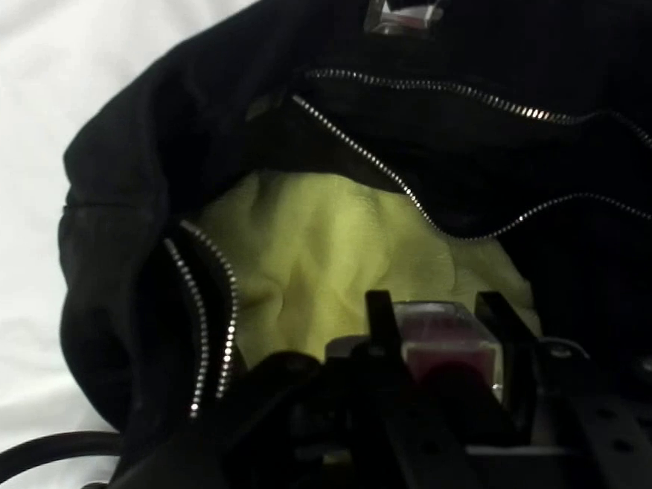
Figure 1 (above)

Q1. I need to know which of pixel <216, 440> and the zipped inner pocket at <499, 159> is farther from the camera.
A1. zipped inner pocket at <499, 159>

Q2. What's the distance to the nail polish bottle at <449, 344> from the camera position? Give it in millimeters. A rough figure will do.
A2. 140

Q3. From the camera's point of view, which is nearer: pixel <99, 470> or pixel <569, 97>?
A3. pixel <569, 97>

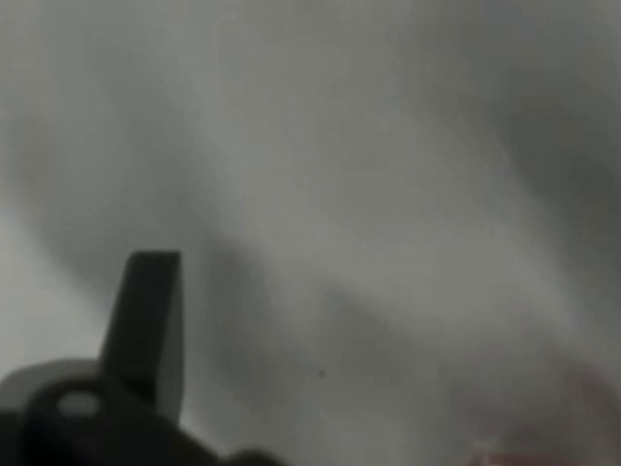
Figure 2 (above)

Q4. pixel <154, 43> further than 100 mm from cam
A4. yes

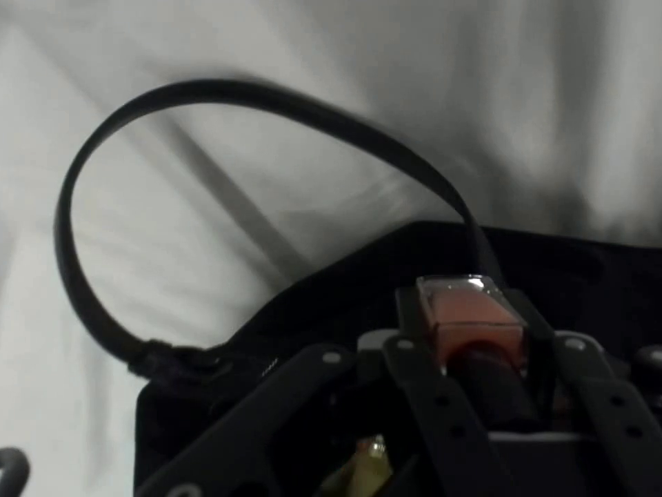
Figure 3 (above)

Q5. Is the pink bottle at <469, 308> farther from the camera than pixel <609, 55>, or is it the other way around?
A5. pixel <609, 55>

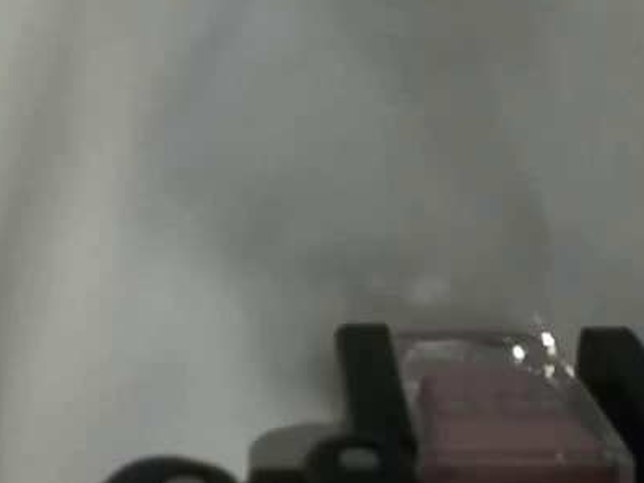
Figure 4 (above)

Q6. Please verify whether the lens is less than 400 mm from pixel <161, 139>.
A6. yes

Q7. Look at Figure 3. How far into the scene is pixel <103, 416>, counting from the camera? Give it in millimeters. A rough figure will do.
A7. 384

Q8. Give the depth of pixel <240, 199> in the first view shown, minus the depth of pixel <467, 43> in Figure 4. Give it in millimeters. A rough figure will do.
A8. 88

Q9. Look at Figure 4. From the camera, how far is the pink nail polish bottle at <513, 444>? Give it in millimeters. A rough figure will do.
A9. 144

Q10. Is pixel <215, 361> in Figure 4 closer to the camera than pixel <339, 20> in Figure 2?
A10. no

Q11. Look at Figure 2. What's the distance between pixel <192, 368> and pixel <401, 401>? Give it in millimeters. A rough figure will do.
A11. 34

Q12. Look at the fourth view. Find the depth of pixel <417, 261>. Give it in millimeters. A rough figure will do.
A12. 184

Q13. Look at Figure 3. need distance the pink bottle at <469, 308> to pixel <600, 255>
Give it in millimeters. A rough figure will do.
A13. 148

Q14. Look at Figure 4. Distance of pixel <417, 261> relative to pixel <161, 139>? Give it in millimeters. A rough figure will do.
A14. 43

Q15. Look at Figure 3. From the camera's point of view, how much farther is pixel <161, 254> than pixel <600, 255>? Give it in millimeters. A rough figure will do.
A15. 56

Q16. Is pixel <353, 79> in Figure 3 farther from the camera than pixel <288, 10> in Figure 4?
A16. yes

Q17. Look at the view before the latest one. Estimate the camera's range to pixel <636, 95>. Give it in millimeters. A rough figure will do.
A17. 231

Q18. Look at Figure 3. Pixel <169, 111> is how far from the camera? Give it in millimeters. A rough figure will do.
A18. 266

